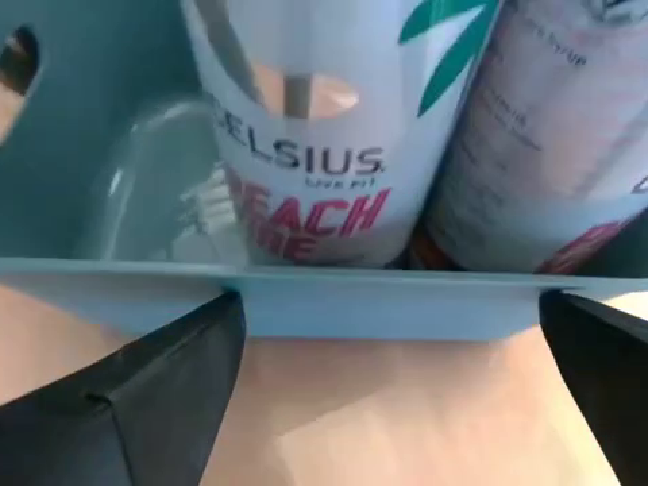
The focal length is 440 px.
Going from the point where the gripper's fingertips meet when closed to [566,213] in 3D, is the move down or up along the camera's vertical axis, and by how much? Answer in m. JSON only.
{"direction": "up", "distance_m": 0.025}

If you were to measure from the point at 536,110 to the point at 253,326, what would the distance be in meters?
0.105

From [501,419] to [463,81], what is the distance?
126 mm

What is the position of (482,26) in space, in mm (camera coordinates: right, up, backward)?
(27, 37, -73)

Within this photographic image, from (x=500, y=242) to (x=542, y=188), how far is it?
0.023 metres

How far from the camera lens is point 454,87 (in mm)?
82

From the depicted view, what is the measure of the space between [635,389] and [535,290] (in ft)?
0.095

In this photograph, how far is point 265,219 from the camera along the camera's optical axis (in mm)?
111

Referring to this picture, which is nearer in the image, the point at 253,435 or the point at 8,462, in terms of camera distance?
the point at 8,462

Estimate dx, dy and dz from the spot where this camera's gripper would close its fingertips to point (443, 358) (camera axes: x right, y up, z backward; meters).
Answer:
(0.027, -0.026, -0.059)

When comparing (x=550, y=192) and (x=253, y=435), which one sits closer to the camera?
(x=550, y=192)

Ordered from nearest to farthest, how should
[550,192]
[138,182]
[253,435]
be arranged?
[550,192]
[253,435]
[138,182]

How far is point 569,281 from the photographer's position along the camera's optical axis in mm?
93

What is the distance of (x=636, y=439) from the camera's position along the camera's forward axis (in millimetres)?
75

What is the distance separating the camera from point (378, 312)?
0.122 m

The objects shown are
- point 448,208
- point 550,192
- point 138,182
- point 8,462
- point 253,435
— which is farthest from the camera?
point 138,182

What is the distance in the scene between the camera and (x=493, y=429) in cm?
15.4

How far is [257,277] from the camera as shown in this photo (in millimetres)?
96

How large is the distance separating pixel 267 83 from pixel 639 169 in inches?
2.93

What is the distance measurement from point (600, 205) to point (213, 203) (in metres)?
0.150

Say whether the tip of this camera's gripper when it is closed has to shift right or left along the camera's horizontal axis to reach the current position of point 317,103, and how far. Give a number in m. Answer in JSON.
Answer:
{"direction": "left", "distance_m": 0.020}

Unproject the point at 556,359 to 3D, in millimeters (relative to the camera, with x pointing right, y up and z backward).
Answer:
(55, -28, -100)

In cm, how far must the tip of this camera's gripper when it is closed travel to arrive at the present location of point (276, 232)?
3.8

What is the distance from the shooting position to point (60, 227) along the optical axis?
0.167 metres

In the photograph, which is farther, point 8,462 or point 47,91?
point 47,91

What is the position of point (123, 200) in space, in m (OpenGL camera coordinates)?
(-0.086, 0.018, -0.195)

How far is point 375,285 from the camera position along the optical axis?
9.8 centimetres
